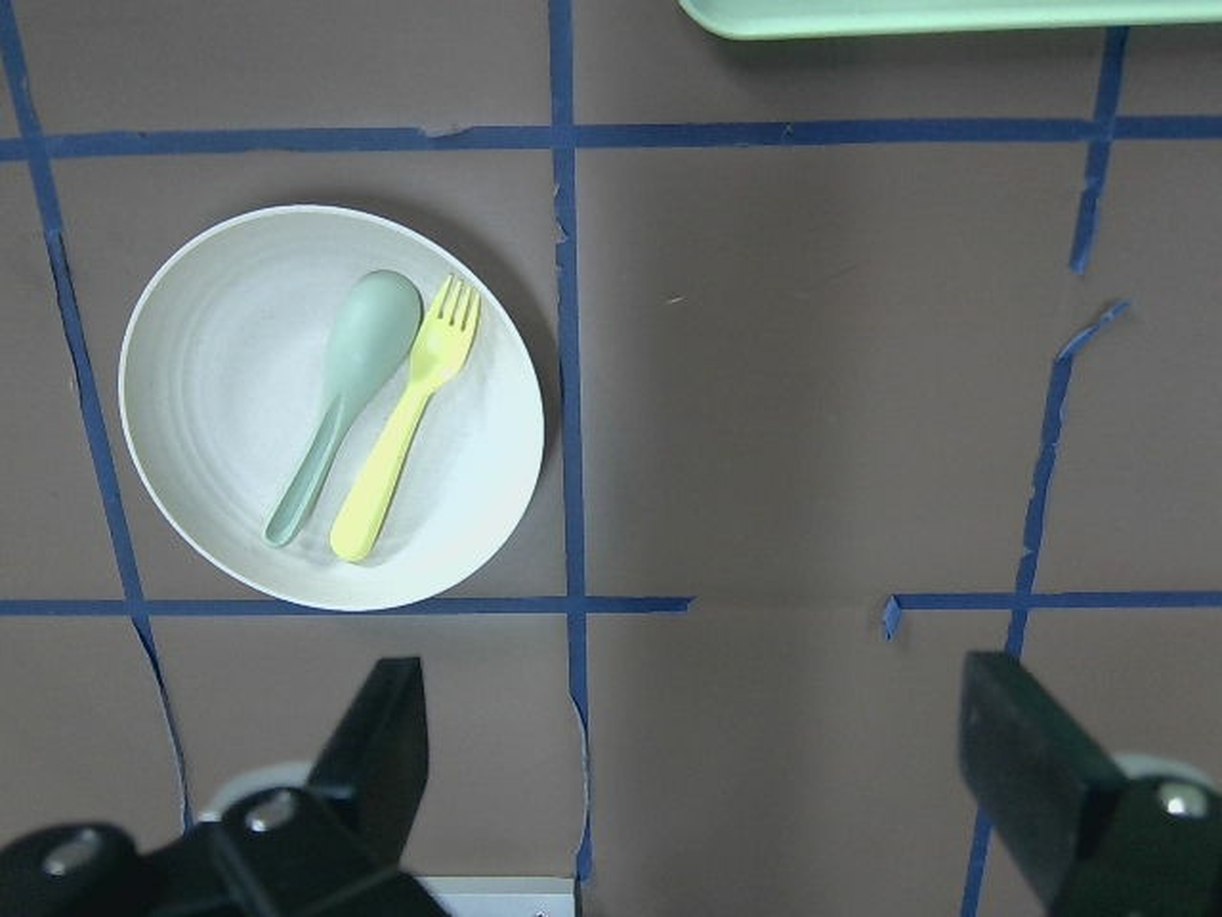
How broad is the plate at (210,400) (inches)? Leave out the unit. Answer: 7.8
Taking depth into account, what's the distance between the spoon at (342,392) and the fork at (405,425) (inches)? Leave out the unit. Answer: 1.3
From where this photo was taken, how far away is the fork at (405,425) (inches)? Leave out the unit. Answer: 17.0
